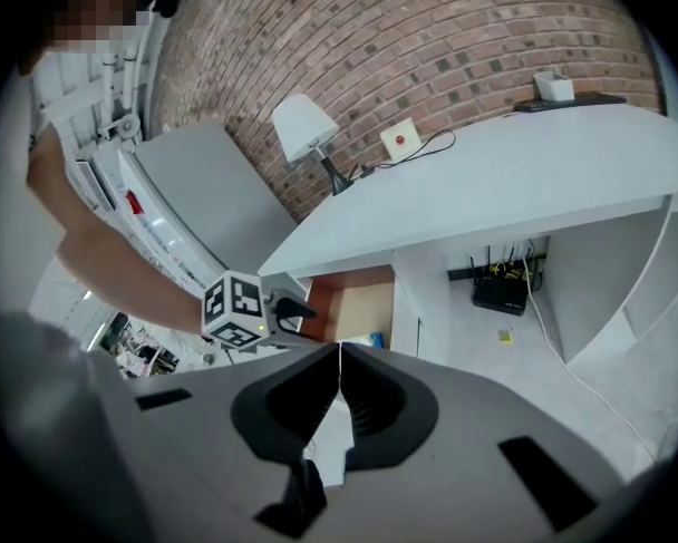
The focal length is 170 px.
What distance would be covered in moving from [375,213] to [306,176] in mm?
735

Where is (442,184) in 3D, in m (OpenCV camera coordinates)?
(0.146, -0.123, 0.199)

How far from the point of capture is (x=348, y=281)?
506 mm

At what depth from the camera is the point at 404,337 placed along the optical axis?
313 millimetres

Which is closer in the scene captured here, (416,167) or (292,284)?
(416,167)

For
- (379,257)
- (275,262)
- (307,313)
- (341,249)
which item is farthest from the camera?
(275,262)

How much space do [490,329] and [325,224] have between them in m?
0.84

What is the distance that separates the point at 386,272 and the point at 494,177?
0.31 m

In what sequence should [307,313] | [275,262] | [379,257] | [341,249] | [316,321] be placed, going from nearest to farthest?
[341,249] < [379,257] < [307,313] < [275,262] < [316,321]

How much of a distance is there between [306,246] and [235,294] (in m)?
0.18

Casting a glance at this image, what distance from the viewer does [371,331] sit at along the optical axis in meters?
0.42

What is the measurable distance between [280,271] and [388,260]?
0.23m

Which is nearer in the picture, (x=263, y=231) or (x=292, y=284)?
(x=263, y=231)

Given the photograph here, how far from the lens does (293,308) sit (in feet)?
1.07

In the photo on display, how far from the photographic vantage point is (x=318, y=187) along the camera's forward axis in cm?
84.6

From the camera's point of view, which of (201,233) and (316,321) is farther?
(201,233)

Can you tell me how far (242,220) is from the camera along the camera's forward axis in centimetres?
75.3

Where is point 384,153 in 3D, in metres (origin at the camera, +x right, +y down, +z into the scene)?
(0.185, -0.489, 0.594)

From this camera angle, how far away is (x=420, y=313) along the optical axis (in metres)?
0.39

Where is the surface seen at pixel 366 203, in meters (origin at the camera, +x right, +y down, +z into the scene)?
(0.055, -0.137, 0.321)

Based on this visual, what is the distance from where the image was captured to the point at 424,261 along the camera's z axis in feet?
1.44

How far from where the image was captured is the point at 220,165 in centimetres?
66.5

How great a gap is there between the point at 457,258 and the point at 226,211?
3.738ft
